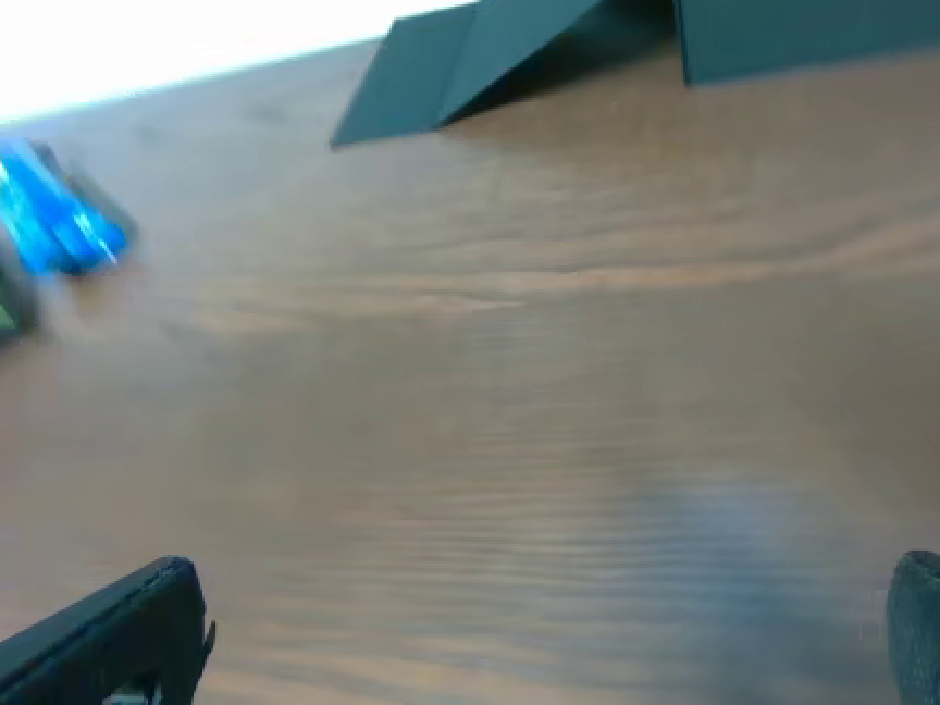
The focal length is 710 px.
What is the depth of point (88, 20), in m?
0.641
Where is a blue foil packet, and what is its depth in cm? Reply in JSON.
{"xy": [70, 238], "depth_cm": 43.2}
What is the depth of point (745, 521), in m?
0.232
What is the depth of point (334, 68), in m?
0.565
